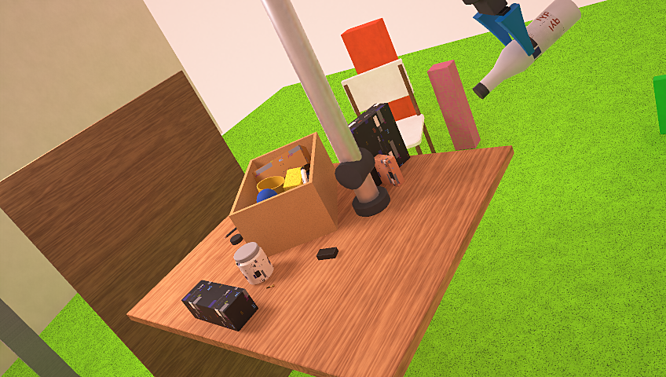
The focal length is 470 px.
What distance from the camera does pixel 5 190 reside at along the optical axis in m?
1.440

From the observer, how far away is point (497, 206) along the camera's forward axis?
106.00 inches

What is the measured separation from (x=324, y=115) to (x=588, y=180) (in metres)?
1.940

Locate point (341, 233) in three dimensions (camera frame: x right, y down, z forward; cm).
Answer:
(2.3, 12.7, 131.9)

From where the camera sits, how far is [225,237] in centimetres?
161.4

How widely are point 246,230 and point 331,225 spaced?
244mm

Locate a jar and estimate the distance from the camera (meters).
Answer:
(254,263), 1.250 meters

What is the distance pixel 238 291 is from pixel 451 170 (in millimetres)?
676

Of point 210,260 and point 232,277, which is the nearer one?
point 232,277

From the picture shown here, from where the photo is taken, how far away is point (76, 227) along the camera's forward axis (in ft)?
5.216

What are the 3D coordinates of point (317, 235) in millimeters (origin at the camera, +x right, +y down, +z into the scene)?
(-44, 134, 1350)

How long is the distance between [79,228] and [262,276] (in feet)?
2.473

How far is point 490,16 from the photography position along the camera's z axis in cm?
91.0

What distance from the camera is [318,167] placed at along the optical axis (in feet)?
4.644

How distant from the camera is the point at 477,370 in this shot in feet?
6.143

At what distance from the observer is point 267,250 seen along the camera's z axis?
54.17 inches

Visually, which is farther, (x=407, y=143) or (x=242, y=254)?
(x=407, y=143)

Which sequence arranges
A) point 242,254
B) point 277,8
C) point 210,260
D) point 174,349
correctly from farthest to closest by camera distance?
point 174,349 > point 210,260 > point 242,254 > point 277,8

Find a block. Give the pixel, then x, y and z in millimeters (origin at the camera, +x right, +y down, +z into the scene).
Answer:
(327, 254), at (-13, 172, 1231)

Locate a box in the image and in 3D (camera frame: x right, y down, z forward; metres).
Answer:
(220,304), at (-0.276, 0.284, 1.149)
